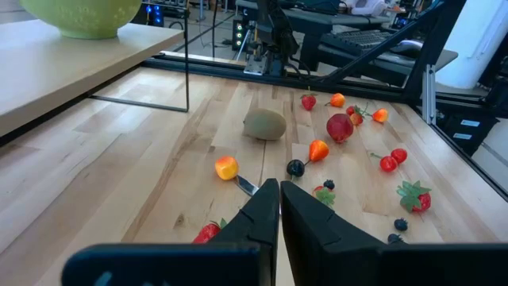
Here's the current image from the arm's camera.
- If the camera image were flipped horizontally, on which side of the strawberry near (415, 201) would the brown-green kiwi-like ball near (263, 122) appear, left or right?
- Right.
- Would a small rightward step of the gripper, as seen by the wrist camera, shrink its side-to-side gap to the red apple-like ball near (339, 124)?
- Yes.
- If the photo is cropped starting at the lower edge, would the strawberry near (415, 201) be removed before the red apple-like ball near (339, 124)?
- Yes.
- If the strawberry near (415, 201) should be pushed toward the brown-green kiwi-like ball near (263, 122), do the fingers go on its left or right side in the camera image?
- Right.
